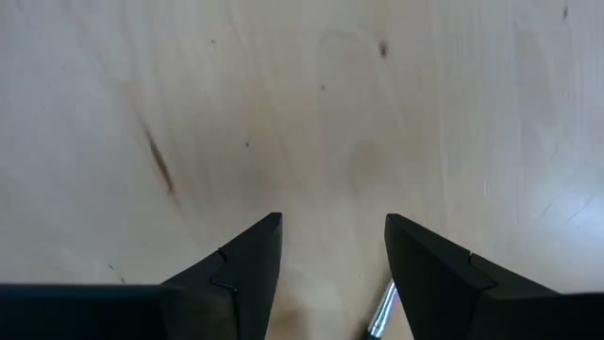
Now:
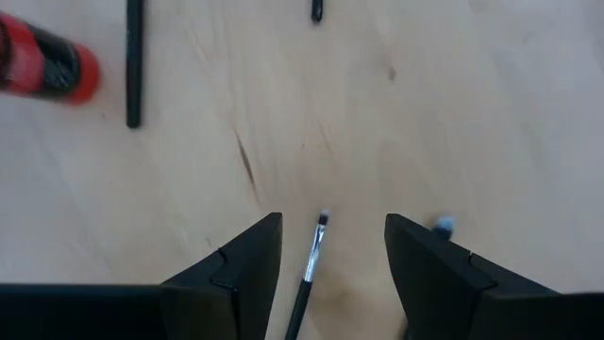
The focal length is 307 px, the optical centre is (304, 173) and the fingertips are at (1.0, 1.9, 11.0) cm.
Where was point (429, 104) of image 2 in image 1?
[425, 97]
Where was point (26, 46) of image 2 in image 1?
out of view
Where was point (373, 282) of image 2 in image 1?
[328, 299]
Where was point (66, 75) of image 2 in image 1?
out of view
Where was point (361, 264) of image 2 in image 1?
[317, 282]
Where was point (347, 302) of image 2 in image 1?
[298, 321]
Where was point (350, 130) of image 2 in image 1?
[316, 124]
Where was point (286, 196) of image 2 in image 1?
[221, 203]
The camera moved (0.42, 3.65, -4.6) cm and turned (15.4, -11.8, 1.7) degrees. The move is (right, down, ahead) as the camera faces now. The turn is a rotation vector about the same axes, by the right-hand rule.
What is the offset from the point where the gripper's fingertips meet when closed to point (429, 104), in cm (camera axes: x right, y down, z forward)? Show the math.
Same point in image 1: (425, 97)
Lens distortion: small
With the camera's turn undone = (425, 97) rotated by (-15.4, 11.8, -1.7) degrees = (499, 173)
Parallax in x = 499 − 429 = 70 px
Pixels from centre = 499 − 304 = 195 px
Depth = (focal length × move right − pixels from centre × move ahead) / parallax = (307 × 0.42 − 195 × (-4.6)) / 70 = (128.94 − (-897)) / 70 = 1025.94 / 70 = 14.7 cm
Right of the camera = (x − centre x) × depth / focal length = (429 − 304) × 14.7 / 307 = 6.0 cm
Down from the camera = (y − centre y) × depth / focal length = (104 − 173) × 14.7 / 307 = -3.3 cm
Offset = (right, down, depth) − fingertips = (6.0, -3.3, 14.7) − (1.0, 1.9, 11.0) = (5.0, -5.2, 3.7) cm
Is that point where the fingertips would close? no
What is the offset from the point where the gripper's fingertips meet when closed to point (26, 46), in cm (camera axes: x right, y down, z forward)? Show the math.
Same point in image 1: out of view, so can't triangulate
Depth ≈ 12.4 cm
Right of the camera ≈ -11.4 cm
Down from the camera ≈ -5.2 cm
Offset = (right, down, depth) − fingertips = (-11.4, -5.2, 12.4) − (1.0, 1.9, 11.0) = (-12.4, -7.1, 1.4) cm
Is that point where the fingertips would close? no
